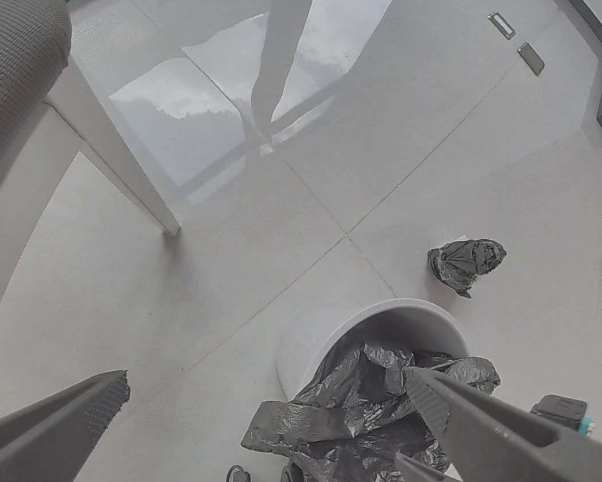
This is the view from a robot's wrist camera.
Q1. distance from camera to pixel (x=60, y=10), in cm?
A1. ~7.9 cm.

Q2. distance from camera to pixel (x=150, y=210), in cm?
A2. ~32.0 cm.

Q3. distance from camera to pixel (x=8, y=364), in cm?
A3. ~36.3 cm.

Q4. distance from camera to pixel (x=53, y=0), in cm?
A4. ~7.7 cm.

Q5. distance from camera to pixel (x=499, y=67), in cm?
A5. ~81.3 cm.

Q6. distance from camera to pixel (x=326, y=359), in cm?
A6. ~29.6 cm.

